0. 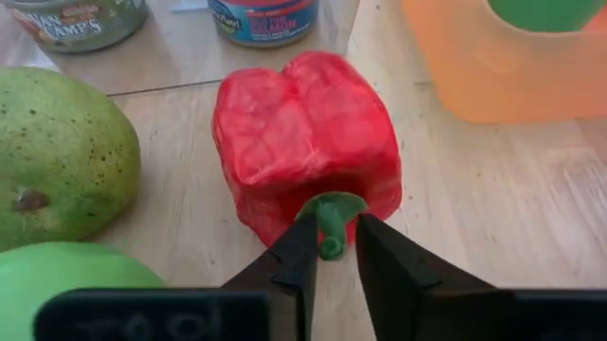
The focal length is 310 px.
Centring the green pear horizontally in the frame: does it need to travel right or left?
right
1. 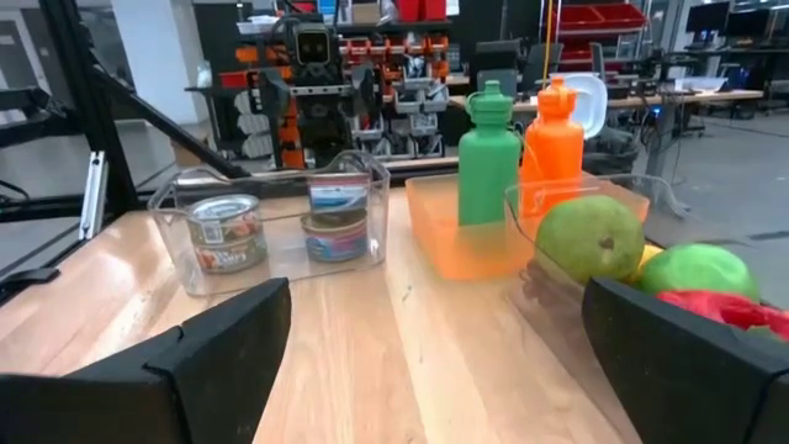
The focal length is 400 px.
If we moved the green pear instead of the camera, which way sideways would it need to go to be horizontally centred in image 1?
left
